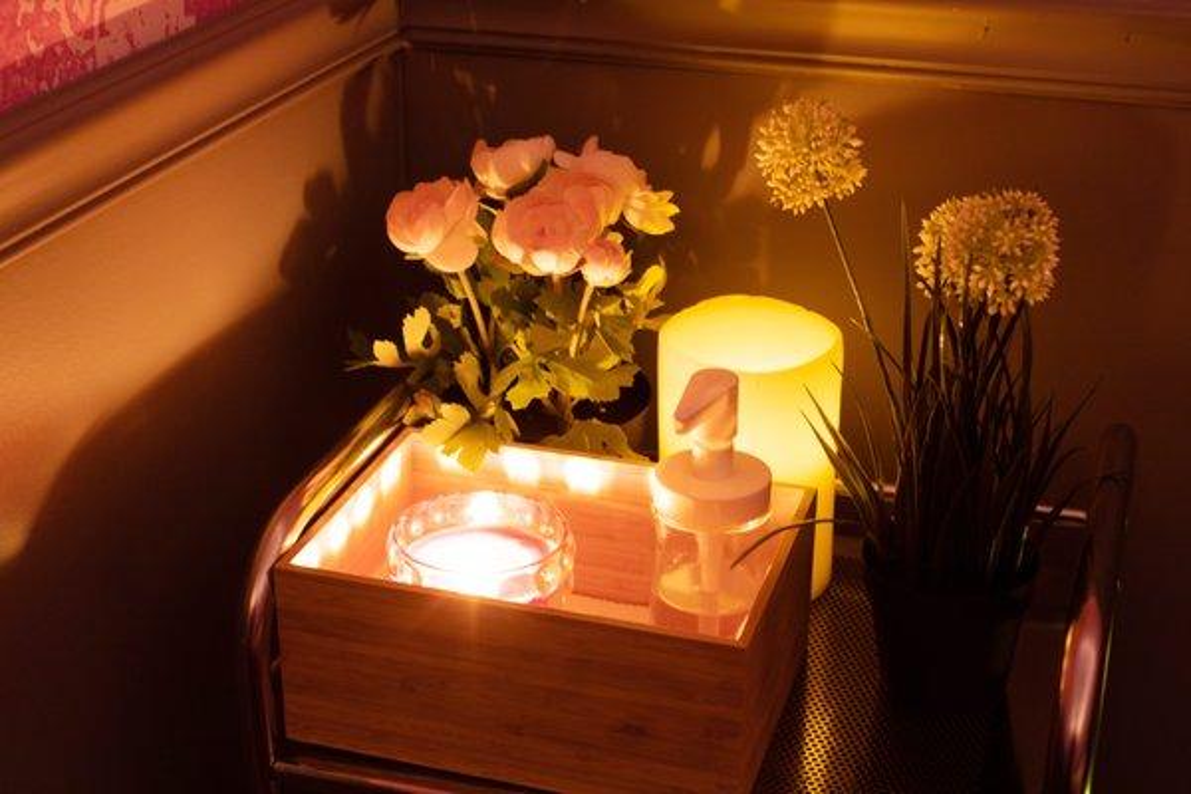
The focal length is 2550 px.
How far is the pump nozzle at (709, 421) located from the clear plastic soap bottle at (707, 513)? Tell me briefly.
=> About 0.05 m.
Measure the glass candle holder at (485, 546) to the potted plant at (939, 421), straight line. Answer in a sentence.
=> It comes to 0.26 m.
Any idea how far the spot at (322, 181) is from the black plant pot at (941, 640)? Tell me briefly.
=> Best guess: 0.49 m.
Judging from the image, how far is the spot at (247, 58) from the spot at (981, 251)? Answer in a sentence.
=> I'd say 0.44 m.
